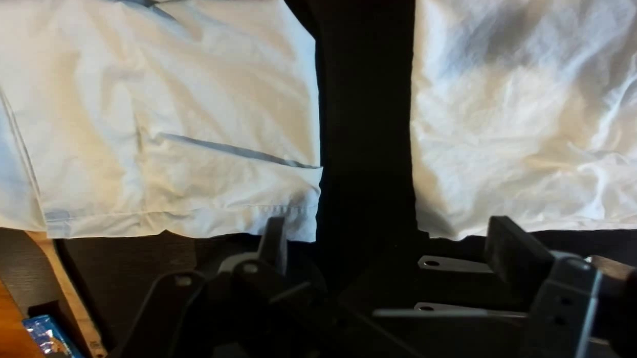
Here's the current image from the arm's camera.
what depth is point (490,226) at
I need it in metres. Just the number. 0.159
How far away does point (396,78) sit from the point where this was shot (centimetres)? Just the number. 33.9
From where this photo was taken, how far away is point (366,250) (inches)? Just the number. 16.6
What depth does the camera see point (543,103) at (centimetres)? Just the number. 32.5
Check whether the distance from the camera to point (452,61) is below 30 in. yes
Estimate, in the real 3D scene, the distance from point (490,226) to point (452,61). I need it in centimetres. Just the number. 20.3
